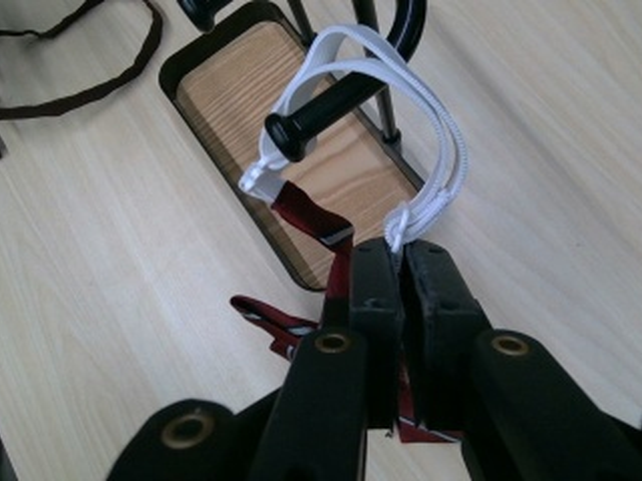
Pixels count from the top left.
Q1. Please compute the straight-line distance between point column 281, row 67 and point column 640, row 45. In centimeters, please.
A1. Roughly 24.9 cm

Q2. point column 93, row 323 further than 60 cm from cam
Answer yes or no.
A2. No

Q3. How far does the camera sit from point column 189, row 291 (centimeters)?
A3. Roughly 30.5 cm

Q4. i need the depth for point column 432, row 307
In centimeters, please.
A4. Roughly 7.7 cm

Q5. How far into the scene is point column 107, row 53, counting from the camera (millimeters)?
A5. Roughly 355 mm

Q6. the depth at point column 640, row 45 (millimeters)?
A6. Roughly 281 mm

